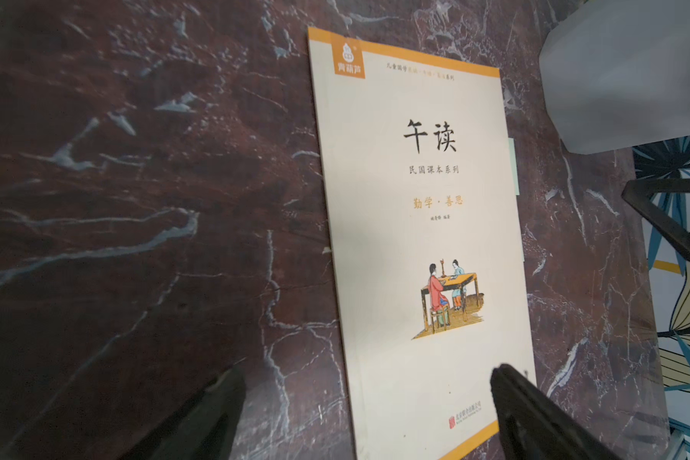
what sideways move puts the gripper in line with the book at (x=423, y=213)?

right: 39 mm

What vertical offset, in the gripper frame, lies between the book at (x=423, y=213) and the gripper's approach axis?

up: 14 mm

